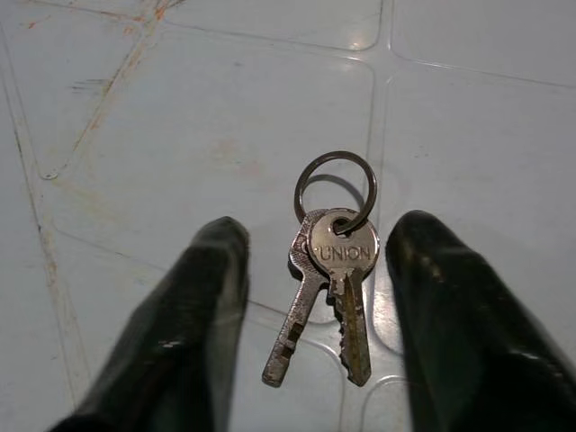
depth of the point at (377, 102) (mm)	137
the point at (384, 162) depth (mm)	122
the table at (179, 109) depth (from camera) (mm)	144
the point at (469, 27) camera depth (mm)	154
